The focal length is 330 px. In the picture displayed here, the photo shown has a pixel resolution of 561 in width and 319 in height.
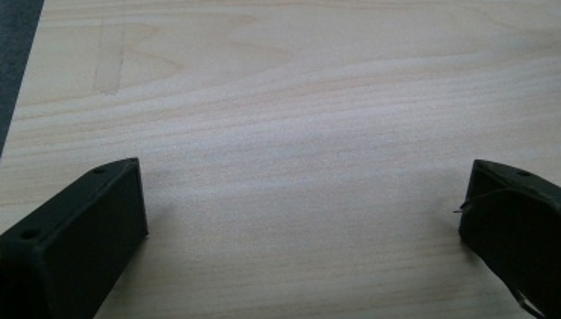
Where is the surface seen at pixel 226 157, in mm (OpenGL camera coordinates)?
(-18, 1, -110)

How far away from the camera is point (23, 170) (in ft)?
0.351

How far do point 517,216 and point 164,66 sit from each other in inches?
4.73

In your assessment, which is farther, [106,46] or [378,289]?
[106,46]

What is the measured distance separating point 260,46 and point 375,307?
3.94 inches

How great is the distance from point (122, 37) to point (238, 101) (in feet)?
0.192

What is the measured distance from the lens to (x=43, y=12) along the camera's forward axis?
0.137 m

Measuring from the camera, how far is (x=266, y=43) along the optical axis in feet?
0.429

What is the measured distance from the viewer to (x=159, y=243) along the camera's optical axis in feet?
0.322

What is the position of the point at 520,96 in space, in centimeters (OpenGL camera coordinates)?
(8.8, 2.3, -12.1)

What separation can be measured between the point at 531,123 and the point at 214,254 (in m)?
0.116

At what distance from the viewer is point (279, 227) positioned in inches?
3.96

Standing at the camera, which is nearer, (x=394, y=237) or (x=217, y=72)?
(x=394, y=237)

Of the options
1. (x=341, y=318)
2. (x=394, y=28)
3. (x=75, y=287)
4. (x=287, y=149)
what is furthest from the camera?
(x=394, y=28)

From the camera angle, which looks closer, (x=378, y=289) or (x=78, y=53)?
(x=378, y=289)

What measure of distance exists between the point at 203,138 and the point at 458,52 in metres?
0.104

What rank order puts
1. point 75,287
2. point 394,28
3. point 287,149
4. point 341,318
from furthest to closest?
point 394,28
point 287,149
point 341,318
point 75,287

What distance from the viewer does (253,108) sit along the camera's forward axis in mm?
118

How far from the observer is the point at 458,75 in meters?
0.125

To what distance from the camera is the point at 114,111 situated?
117mm

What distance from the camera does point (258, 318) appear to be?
9.0 centimetres

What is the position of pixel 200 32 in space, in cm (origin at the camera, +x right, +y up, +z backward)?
(-3.3, 5.2, -13.3)

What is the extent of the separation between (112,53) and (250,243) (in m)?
0.093
